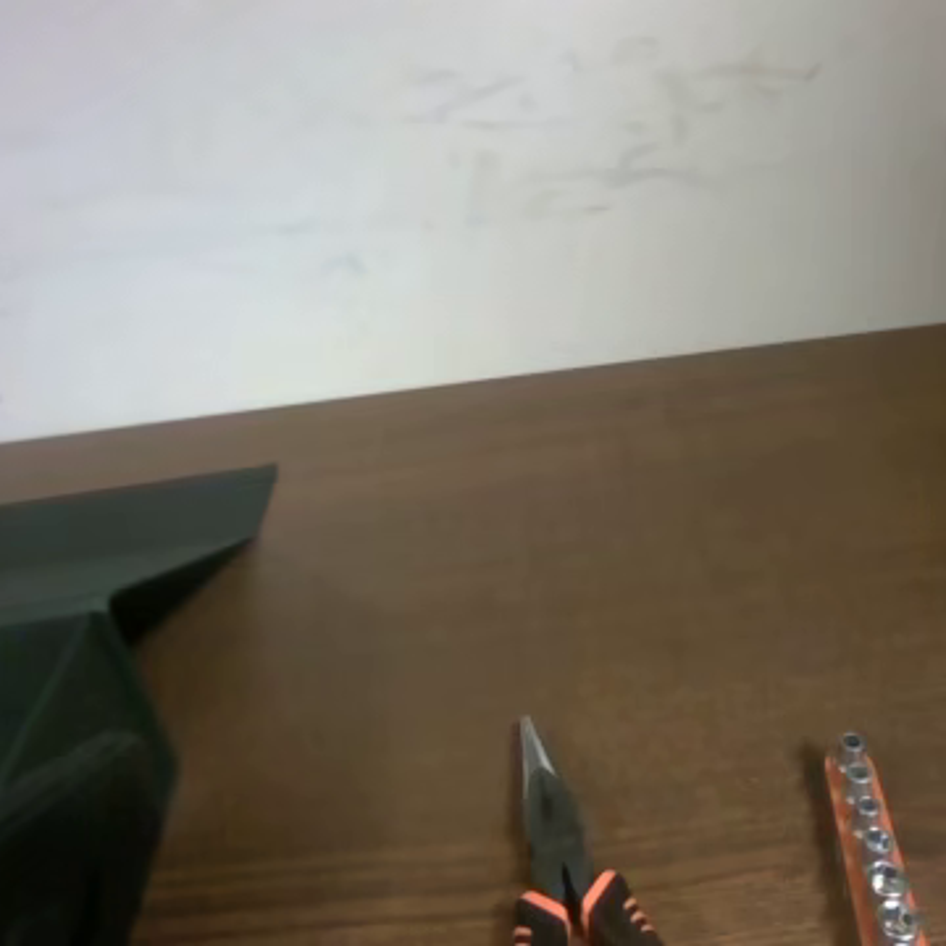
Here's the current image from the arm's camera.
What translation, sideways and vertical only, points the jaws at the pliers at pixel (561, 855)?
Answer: Aligning the claw with the pliers at pixel (561, 855) in the tool frame takes 0.2 cm to the left and 15.7 cm down.
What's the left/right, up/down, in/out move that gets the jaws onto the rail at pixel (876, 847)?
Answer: Expressed in the hand's own frame, the displacement to the rail at pixel (876, 847) is 9.6 cm to the right, 14.4 cm down and 11.9 cm forward.
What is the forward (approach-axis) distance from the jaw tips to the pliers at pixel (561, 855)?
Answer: Along where the gripper points, the separation between its tips and the pliers at pixel (561, 855) is 12.7 cm.
